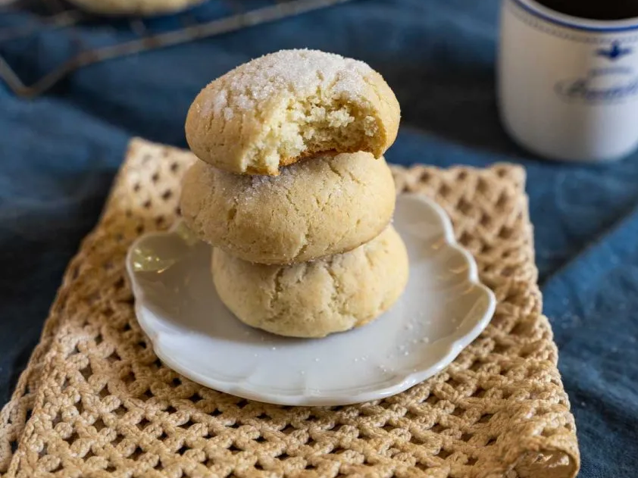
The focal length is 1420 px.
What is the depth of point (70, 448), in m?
0.413
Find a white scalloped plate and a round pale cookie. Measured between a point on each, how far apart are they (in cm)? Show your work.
White scalloped plate: pixel (331, 357), depth ≈ 43.9 cm
Round pale cookie: pixel (292, 111), depth ≈ 40.7 cm
Difference in the image plane ≈ 7.4 cm
Depth difference = 43.9 - 40.7 = 3.2 cm
Distance = √(difference in the image plane² + depth difference²) = √(7.4² + 3.2²) = 8.1 cm
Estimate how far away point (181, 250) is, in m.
0.479
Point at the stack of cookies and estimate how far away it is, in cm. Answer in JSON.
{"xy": [298, 192], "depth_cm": 42.1}
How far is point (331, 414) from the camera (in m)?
0.427
